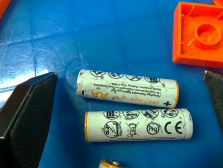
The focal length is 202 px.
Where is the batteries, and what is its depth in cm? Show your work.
Location: (128, 88)
Edge pixels: (76, 82), (179, 94)
Apparent size = √((179 − 76)² + (94 − 82)²) = 104 px
Physical size ≈ 4.8 cm
Depth = focal length × physical size ÷ apparent size = 202 × 4.8 ÷ 104 = 9.3 cm
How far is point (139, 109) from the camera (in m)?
0.10
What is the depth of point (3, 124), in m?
0.06
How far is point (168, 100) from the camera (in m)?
0.09
